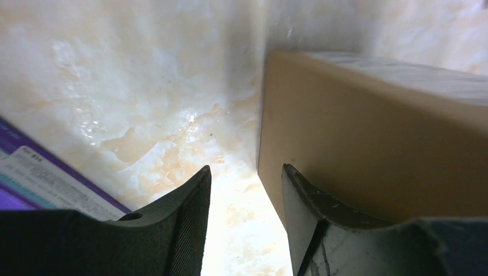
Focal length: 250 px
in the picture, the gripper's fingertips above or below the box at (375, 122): below
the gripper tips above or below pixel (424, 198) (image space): above
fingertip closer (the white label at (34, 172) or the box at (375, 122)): box
